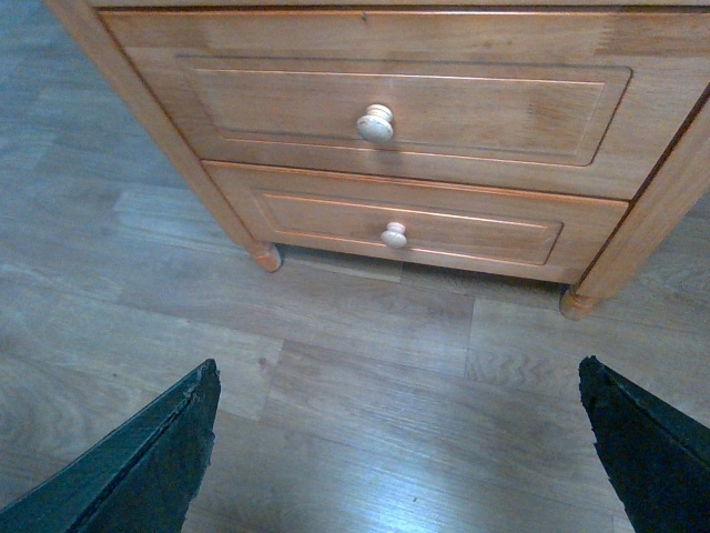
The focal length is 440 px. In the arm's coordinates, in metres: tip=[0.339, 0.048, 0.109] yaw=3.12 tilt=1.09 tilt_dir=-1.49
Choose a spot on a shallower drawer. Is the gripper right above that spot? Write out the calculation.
Shallower drawer: at (411, 222)
Where the gripper would land: (433, 509)
Error right in the image ≈ 0.000 m
Error up in the image ≈ 0.229 m
Image right, in the arm's axes = (cos(yaw), sin(yaw)) = (cos(3.12), sin(3.12)) = (-1.000, 0.022)
Image up, in the arm's axes = (-sin(yaw), cos(yaw)) = (-0.022, -1.000)
Move = error right × image right + error up × image up = 0.000 × (-1.000, 0.022) + 0.229 × (-0.022, -1.000) = (-0.005, -0.229) m
Goal = tip + move = (0.339, 0.048) + (-0.005, -0.229) = (0.334, -0.181) m
Distance to move = √((-0.005)² + (-0.229)²) = 0.229 m
Lined up (within 0.02 m)? 0.229 ≥ 0.02, so no
